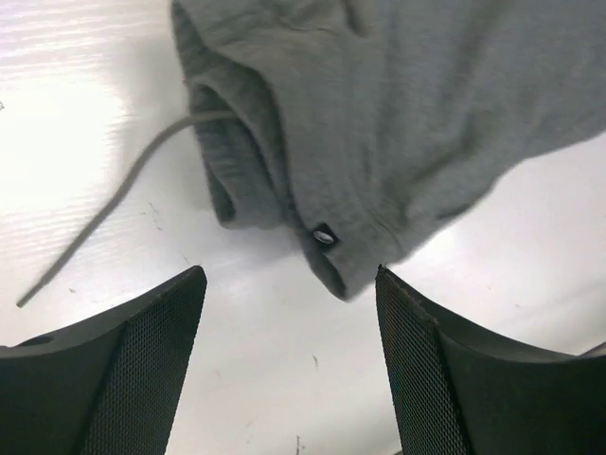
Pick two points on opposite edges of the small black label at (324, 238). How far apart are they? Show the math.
True size ~ 1.7 cm
Opposite edges: (316, 227), (332, 248)
Size in the image = sqrt((332 - 316)**2 + (248 - 227)**2) = 26 px
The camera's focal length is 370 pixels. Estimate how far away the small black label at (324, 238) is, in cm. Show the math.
Distance from the camera = focal length * true size / size in the image = 370 * 1.7 / 26 = 24.2 cm
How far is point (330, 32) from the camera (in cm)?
21.1
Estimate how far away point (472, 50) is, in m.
0.260
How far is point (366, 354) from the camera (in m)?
0.347
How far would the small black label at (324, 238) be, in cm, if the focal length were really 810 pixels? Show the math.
Distance from the camera = focal length * true size / size in the image = 810 * 1.7 / 26 = 53.0 cm
